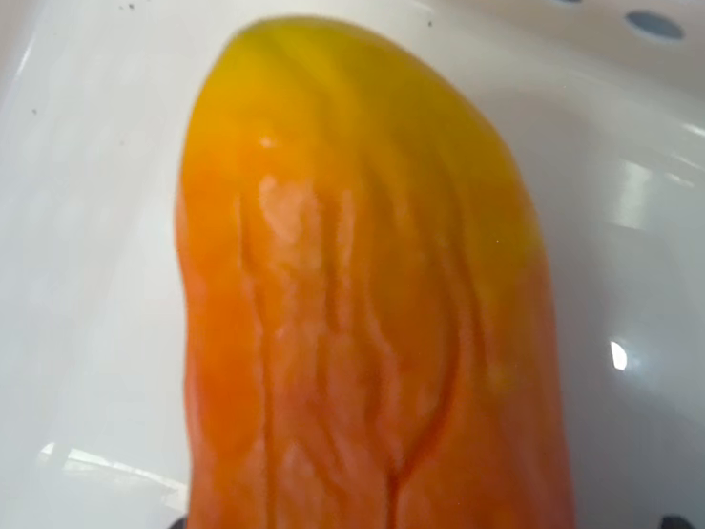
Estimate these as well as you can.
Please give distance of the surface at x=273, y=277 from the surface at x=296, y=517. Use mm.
23
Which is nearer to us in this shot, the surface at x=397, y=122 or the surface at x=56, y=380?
surface at x=397, y=122
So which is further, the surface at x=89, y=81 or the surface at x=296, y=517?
surface at x=89, y=81
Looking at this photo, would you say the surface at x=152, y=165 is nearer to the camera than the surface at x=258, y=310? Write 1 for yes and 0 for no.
0
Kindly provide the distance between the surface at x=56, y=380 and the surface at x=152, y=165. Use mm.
43
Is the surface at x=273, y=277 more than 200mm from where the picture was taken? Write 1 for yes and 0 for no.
0
